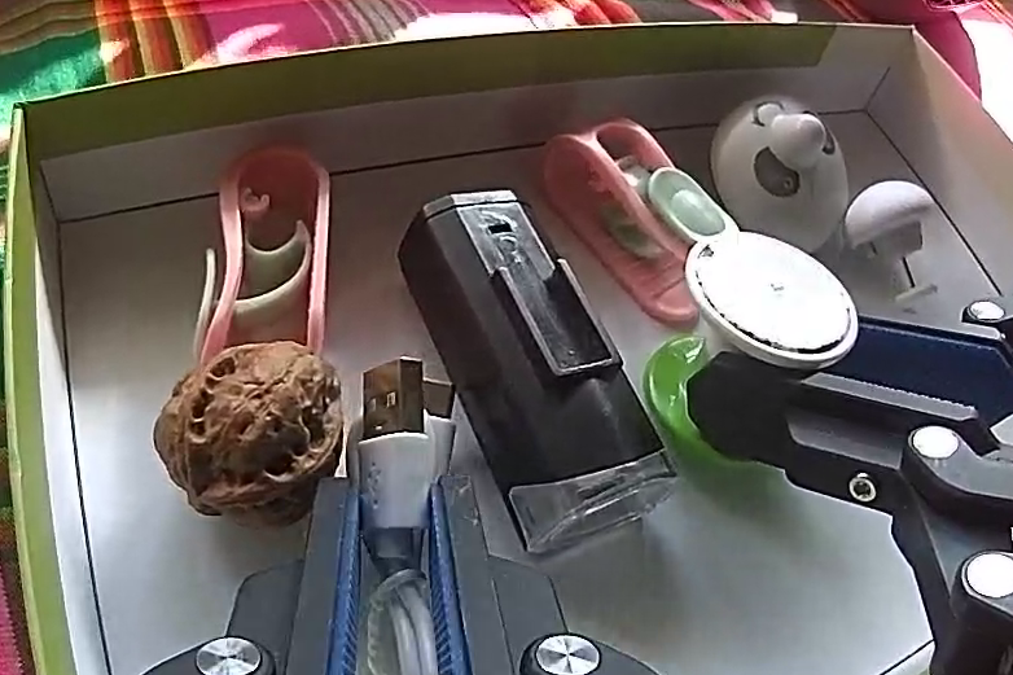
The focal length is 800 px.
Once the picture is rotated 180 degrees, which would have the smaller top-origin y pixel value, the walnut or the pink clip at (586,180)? the walnut
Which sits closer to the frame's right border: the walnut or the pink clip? the pink clip
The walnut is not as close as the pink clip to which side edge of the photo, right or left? right
